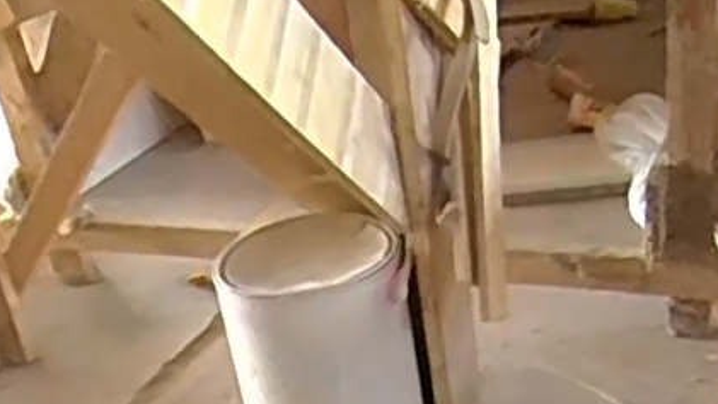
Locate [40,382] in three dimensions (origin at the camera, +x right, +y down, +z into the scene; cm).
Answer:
(-36.9, 21.3, 130.4)

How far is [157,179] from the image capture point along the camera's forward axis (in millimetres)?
1958

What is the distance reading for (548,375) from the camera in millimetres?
1137

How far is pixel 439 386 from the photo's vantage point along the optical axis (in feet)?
3.408

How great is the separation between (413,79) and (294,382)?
289 millimetres

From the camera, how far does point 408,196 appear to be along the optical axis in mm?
956

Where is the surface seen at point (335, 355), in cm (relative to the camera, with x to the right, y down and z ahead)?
(-2.0, 13.6, 95.3)

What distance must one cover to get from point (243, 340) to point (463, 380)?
0.222 m

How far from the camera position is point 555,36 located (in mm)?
2337

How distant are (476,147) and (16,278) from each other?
633 mm

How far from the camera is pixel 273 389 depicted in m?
0.983

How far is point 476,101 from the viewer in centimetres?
95.4

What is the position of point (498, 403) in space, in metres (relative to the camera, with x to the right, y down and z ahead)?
(0.154, 0.222, 1.168)

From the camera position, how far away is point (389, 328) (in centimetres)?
98.2

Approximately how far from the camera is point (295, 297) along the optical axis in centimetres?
92.6

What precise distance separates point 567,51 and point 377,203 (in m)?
1.516

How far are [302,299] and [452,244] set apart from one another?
144 mm
